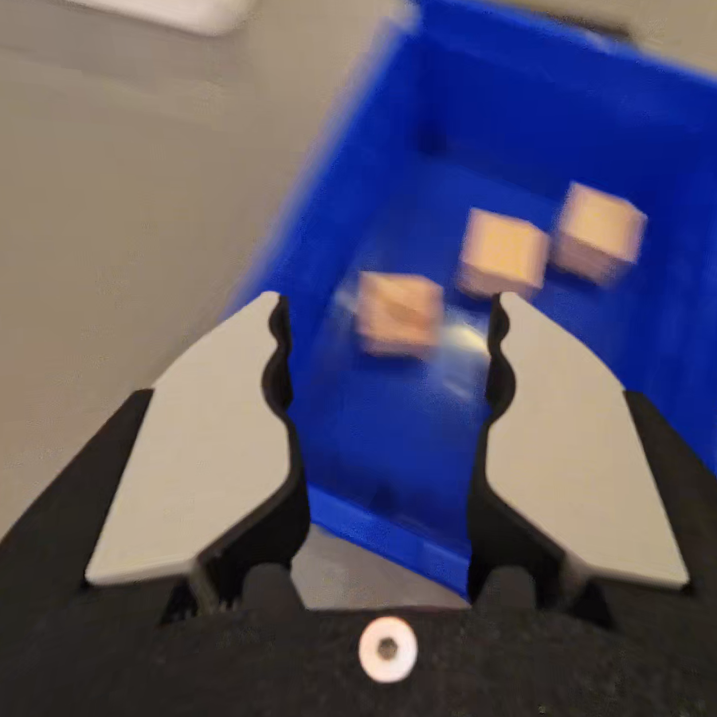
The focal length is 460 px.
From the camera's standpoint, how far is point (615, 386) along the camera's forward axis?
0.291ft

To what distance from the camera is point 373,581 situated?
0.888 feet

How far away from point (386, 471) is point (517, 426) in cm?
21.0

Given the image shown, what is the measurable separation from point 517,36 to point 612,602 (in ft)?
0.970

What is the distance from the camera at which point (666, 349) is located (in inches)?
9.56

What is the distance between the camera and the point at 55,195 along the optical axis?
13.60 inches

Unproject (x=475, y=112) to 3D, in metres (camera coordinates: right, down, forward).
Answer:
(0.083, -0.173, 0.305)

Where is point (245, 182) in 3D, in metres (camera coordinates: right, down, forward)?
(-0.082, -0.133, 0.342)

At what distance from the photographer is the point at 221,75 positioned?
1.205 feet

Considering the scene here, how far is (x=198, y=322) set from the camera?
317 millimetres

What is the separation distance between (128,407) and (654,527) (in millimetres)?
89

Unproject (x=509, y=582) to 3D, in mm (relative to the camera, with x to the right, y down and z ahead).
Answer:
(20, 28, 59)

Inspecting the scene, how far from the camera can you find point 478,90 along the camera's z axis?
0.945 ft

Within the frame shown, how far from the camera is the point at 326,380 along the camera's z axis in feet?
0.985

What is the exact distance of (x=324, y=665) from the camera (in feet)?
0.166
